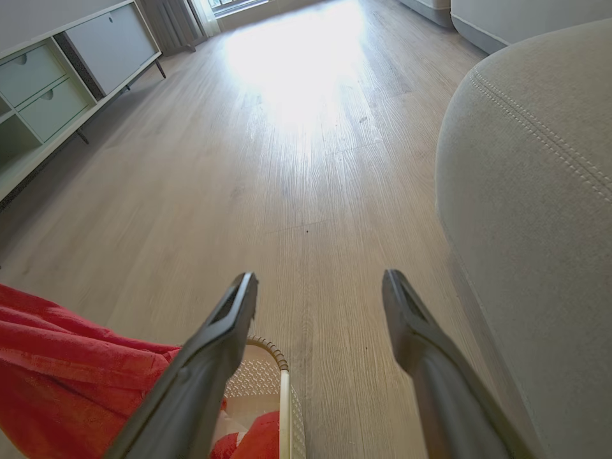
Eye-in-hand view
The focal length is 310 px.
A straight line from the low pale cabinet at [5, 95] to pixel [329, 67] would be 133.9 cm long.
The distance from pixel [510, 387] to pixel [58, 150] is 231.4 cm.
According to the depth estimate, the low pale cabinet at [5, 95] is 116.8 cm from the camera.
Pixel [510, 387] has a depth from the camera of 40.6 cm.
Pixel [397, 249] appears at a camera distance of 63.6 cm.
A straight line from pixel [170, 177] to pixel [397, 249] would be 90.3 cm long.
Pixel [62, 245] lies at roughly 105.7 cm from the camera.
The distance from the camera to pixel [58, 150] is 182.9 cm.
